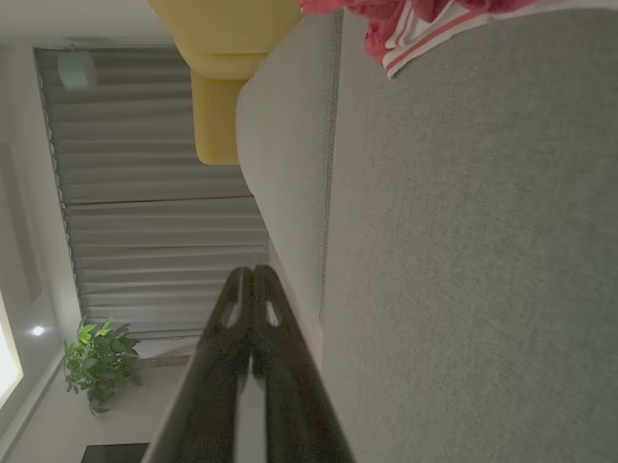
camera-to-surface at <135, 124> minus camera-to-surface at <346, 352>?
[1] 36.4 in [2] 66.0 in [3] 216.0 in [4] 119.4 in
[4] 119.4 in
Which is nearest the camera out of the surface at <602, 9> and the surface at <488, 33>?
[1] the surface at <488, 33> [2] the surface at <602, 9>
[2] the surface at <602, 9>
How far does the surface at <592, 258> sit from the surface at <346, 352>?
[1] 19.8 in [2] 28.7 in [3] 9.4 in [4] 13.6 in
[3] 9.4 in
